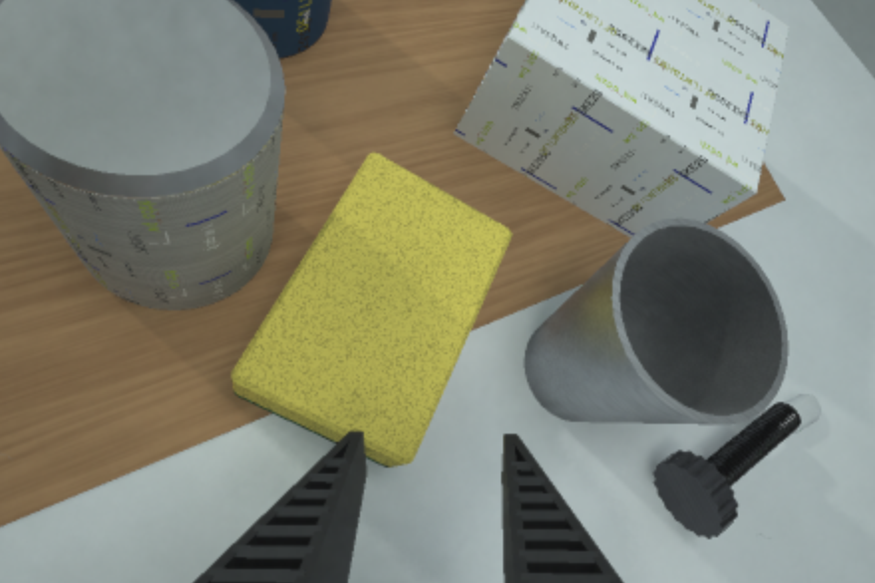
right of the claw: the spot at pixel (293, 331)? No
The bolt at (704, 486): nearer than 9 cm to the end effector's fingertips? No
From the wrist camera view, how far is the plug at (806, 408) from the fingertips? Roughly 263 mm.
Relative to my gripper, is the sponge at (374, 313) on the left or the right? Confirmed: left.
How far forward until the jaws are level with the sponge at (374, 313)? I'd say 85 mm.
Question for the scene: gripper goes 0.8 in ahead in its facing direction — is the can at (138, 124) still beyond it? Yes
